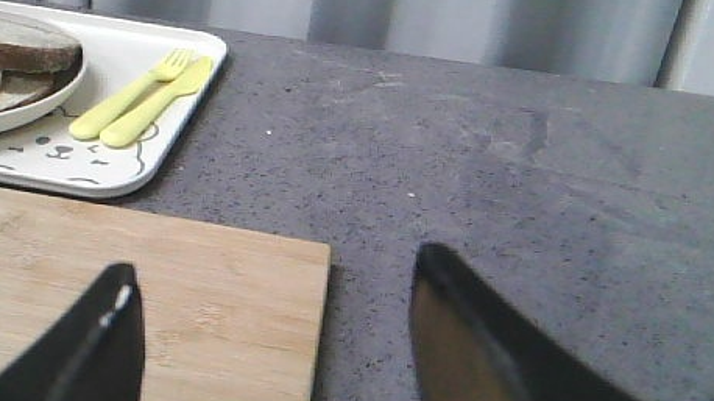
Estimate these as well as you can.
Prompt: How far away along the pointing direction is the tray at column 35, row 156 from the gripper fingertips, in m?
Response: 0.362 m

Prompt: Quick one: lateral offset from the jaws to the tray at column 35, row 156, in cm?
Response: Left by 15.9 cm

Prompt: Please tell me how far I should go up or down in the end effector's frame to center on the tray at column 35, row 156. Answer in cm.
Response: Down by 14.1 cm

